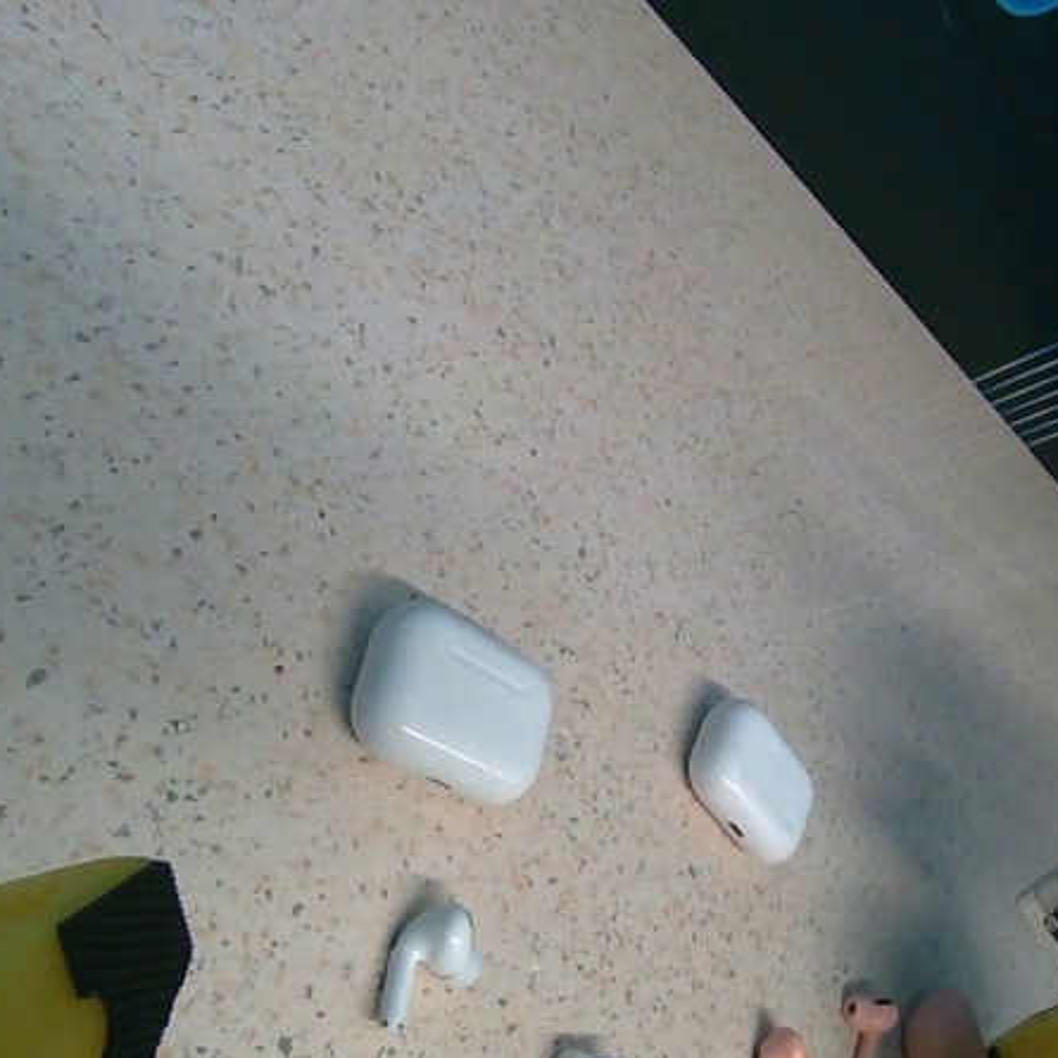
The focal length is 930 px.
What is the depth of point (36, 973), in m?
0.073
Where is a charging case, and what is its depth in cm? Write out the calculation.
Location: (450, 702)
Edge pixels: (424, 775), (485, 631)
Apparent span = √((485 − 424)² + (775 − 631)²) = 156 px
Actual span ≈ 4.3 cm
Depth = focal length × actual span ÷ apparent span = 930 × 4.3 ÷ 156 = 25.6 cm
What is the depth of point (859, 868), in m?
0.409
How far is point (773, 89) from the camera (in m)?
0.543
